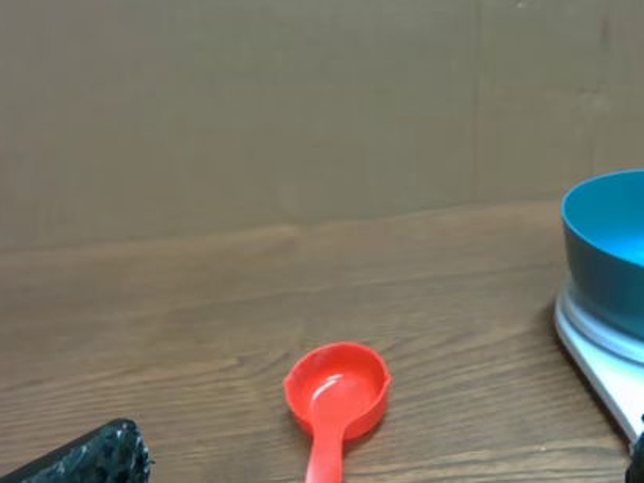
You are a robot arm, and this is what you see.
Horizontally, the orange scoop is offset from the gripper to the left.
The orange scoop lies ahead of the gripper tips, along the gripper axis, by 7.7 inches.
